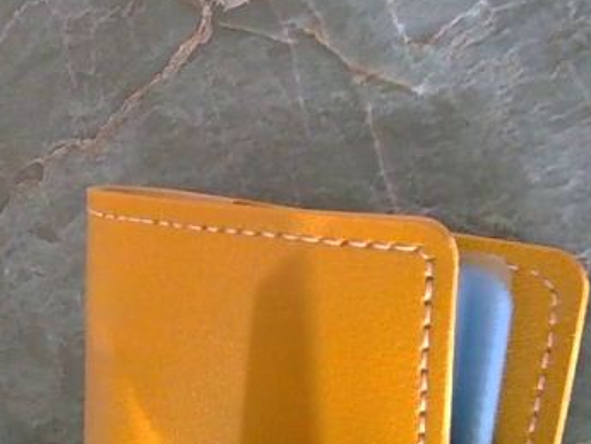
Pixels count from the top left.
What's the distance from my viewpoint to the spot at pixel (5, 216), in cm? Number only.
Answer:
15.3
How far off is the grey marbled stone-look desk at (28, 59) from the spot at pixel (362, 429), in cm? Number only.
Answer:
11.2
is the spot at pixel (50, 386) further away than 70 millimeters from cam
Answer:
Yes.
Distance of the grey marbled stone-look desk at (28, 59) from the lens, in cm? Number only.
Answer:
14.8
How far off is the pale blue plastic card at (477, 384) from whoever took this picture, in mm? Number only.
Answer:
87
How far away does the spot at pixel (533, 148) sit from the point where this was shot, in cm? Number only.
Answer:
9.6
